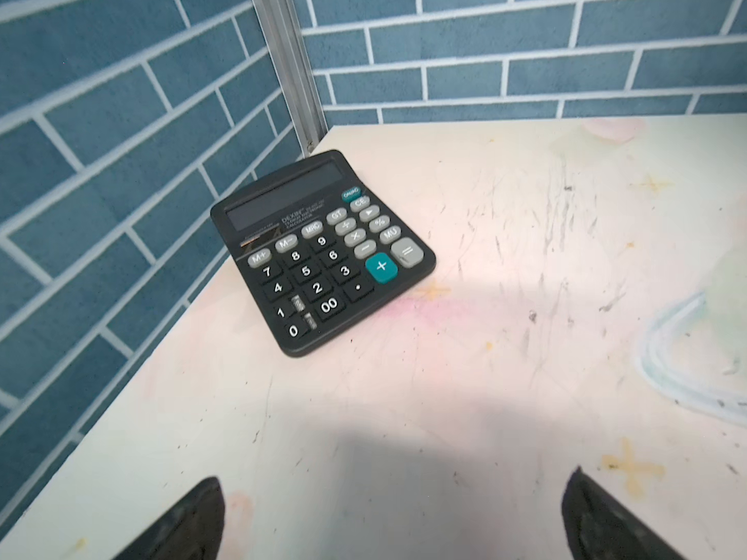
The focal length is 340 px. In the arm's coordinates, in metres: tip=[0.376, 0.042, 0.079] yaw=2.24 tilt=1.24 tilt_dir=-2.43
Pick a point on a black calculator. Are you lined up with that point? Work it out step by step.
Black calculator: at (327, 253)
Where the gripper would land, going straight down: (410, 547)
Gap right in the image ≈ -0.050 m
Gap up in the image ≈ 0.162 m
Image right, in the arm's axes = (cos(yaw), sin(yaw)) = (cos(2.24), sin(2.24)) = (-0.620, 0.784)
Image up, in the arm's axes = (-sin(yaw), cos(yaw)) = (-0.784, -0.620)
Move = gap right × image right + gap up × image up = -0.050 × (-0.620, 0.784) + 0.162 × (-0.784, -0.620) = (-0.096, -0.140) m
Target = tip + move = (0.376, 0.042) + (-0.096, -0.140) = (0.280, -0.098) m
Length of the move = √((-0.096)² + (-0.140)²) = 0.170 m
Lined up (within 0.02 m)? 0.170 ≥ 0.02, so no
